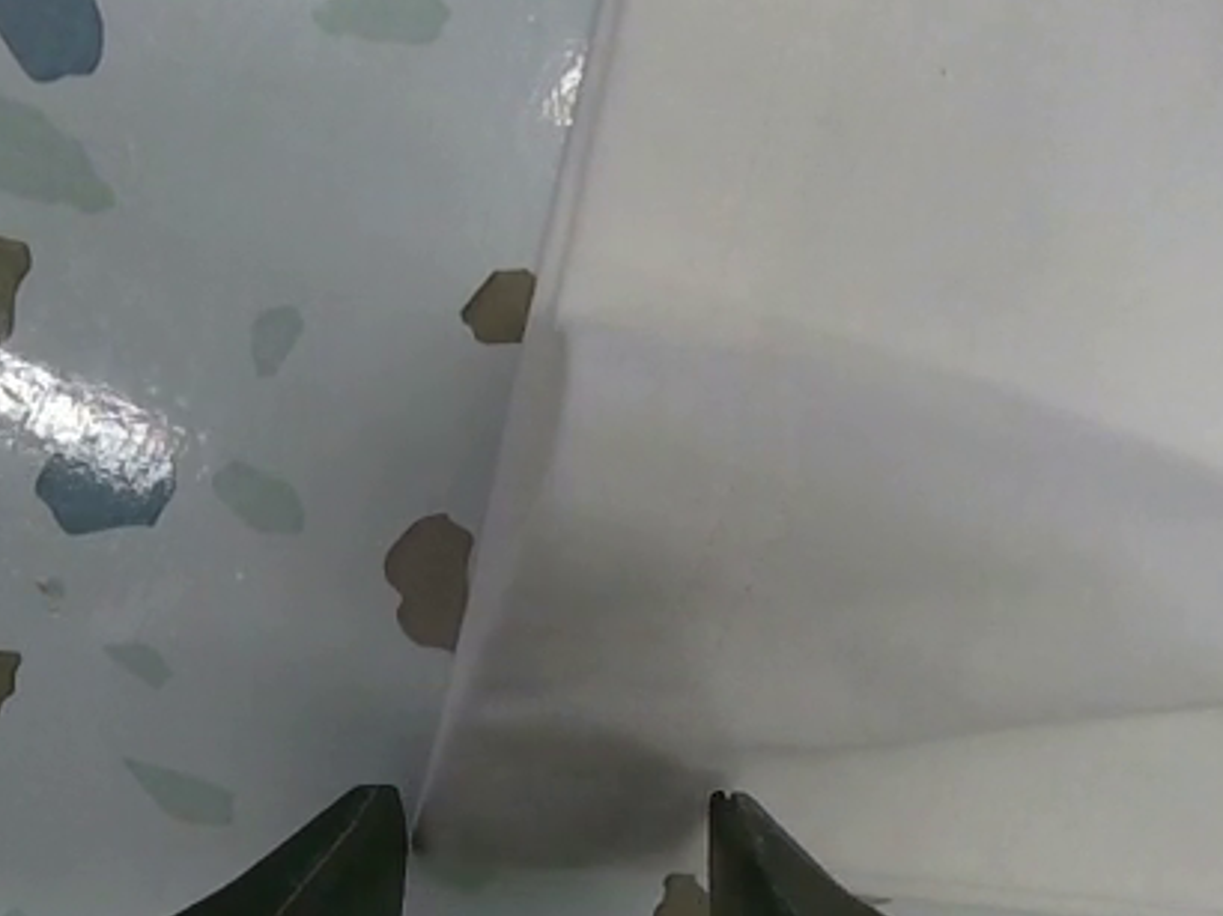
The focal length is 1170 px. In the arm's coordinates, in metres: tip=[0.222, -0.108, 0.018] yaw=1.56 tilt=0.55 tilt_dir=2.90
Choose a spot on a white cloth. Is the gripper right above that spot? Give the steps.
White cloth: pixel (1024, 481)
Spot straight below the gripper: (543, 782)
Error right in the image ≈ 0.064 m
Error up in the image ≈ 0.040 m
Image right, in the arm's axes = (cos(yaw), sin(yaw)) = (cos(1.56), sin(1.56)) = (0.011, 1.000)
Image up, in the arm's axes = (-sin(yaw), cos(yaw)) = (-1.000, 0.011)
Move = error right × image right + error up × image up = 0.064 × (0.011, 1.000) + 0.040 × (-1.000, 0.011) = (-0.039, 0.064) m
New position = tip + move = (0.222, -0.108) + (-0.039, 0.064) = (0.183, -0.044) m
Distance to move = √((-0.039)² + 0.064²) = 0.075 m
Lined up (within 0.02 m)? 0.075 ≥ 0.02, so no
